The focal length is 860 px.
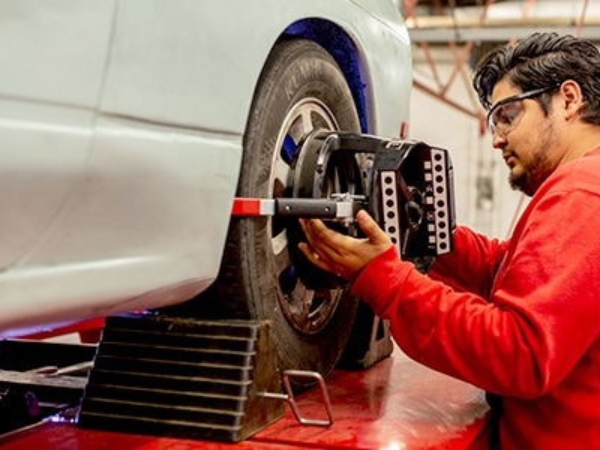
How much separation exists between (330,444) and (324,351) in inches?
20.4

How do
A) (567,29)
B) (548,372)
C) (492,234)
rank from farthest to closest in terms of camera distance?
(492,234), (567,29), (548,372)

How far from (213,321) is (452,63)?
13087 millimetres

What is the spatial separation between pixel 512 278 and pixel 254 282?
0.48 meters

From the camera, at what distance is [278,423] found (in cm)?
155

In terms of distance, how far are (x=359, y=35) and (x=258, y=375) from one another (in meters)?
0.93

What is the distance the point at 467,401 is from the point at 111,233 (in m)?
1.01

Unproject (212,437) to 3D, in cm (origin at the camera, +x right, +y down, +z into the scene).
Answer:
(-15, 35, 144)

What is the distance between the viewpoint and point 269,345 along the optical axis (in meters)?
1.54

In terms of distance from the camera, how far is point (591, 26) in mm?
7261

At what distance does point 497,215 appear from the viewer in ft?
45.1

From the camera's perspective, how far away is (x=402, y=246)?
6.12 ft

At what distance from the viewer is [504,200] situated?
45.0 feet

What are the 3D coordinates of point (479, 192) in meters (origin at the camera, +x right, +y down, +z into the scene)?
(2.89, -0.52, 13.74)

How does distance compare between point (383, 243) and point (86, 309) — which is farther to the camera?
point (383, 243)

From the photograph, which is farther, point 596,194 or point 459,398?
point 459,398

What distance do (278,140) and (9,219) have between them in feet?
2.43

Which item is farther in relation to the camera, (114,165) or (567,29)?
(567,29)

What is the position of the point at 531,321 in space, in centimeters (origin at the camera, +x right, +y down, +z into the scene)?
(41, 17, 150)

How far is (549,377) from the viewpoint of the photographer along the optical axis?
1516mm

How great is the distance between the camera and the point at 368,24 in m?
2.12

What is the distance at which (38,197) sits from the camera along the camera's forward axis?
3.50ft

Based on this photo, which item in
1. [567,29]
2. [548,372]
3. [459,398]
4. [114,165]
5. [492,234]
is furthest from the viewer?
[492,234]
